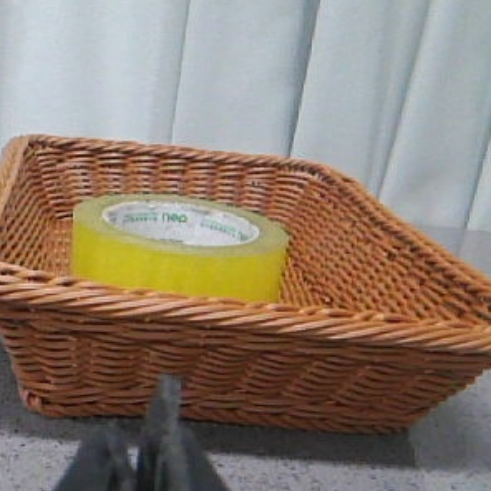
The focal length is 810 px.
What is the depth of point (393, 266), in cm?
45.0
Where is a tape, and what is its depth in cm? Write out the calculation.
Position in the image: (170, 244)
Edges: (74, 232), (283, 257)
Apparent span = sqrt((283 - 74)^2 + (257 - 232)^2) = 210 px
Real span ≈ 10.3 cm
Depth = focal length * real span / apparent span = 810 * 10.3 / 210 = 39.7 cm
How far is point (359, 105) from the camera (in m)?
0.762
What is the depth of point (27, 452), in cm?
31.5
